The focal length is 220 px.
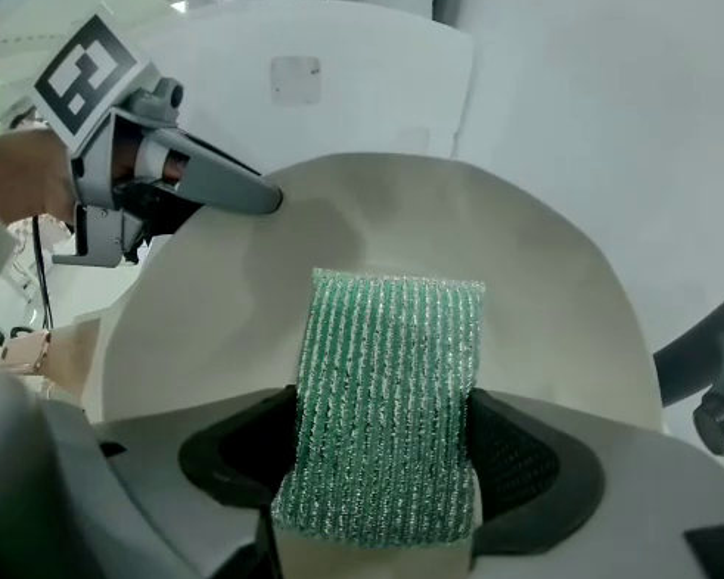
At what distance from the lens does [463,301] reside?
0.091m

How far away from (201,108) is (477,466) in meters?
0.375

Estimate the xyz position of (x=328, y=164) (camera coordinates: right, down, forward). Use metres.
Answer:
(-0.031, -0.108, 0.176)

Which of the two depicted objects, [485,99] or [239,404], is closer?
[239,404]

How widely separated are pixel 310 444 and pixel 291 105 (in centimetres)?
32.2

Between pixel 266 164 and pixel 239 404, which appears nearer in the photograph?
pixel 239 404

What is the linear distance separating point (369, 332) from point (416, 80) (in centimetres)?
33.7

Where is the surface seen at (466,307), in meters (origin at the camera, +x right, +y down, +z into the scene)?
(0.045, 0.008, 0.091)

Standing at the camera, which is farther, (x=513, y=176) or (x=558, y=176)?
(x=513, y=176)

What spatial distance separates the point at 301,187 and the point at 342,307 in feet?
0.426

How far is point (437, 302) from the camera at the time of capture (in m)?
0.092

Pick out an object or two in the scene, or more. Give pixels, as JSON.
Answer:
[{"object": "green mesh scrubber", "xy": [387, 397]}]

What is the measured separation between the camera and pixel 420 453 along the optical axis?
0.069 m

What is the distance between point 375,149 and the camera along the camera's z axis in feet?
0.956

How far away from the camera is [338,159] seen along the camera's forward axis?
17.6cm

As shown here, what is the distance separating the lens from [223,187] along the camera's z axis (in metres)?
0.128

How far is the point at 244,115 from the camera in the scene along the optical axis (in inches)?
8.21

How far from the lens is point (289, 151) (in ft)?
0.853
